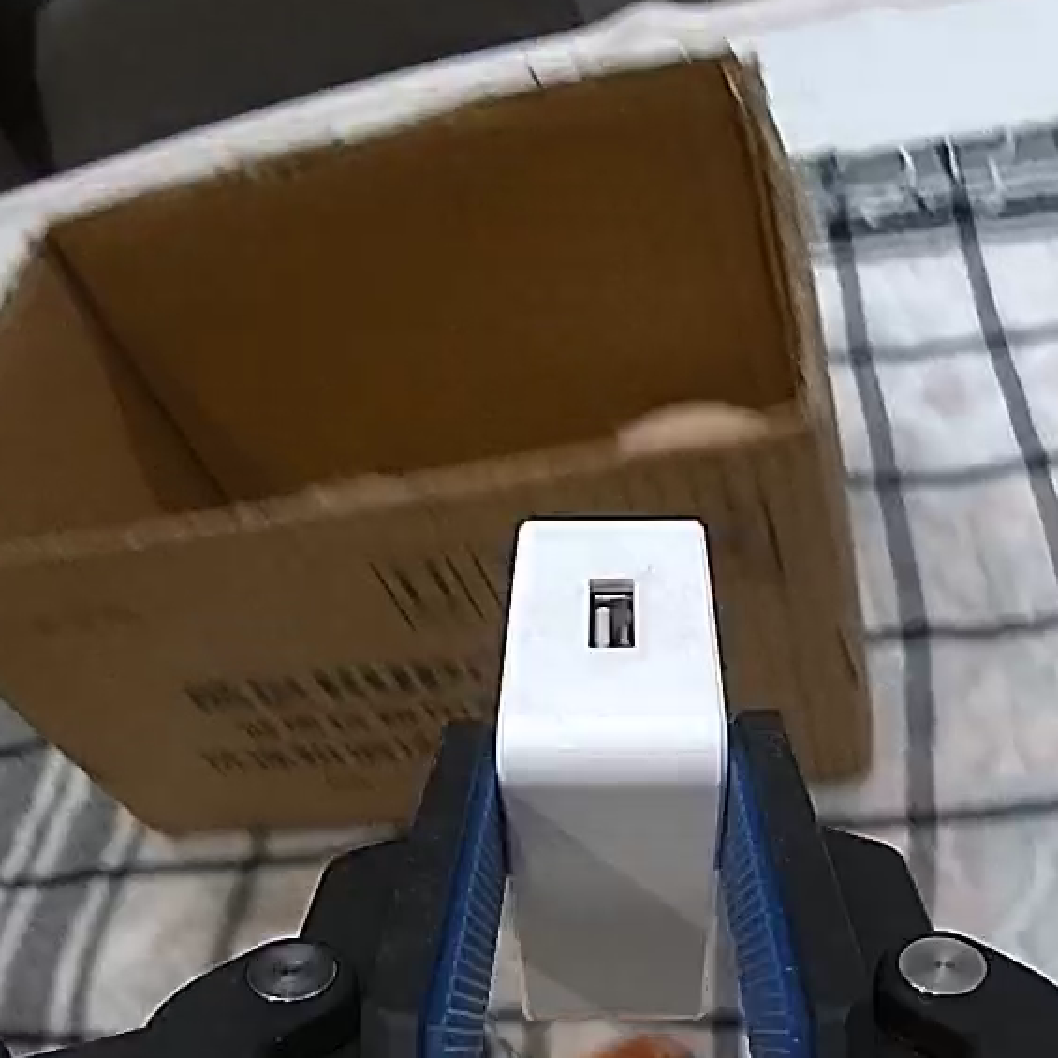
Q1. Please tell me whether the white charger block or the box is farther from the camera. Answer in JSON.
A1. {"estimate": "box"}

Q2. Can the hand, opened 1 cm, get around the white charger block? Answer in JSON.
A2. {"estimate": false}

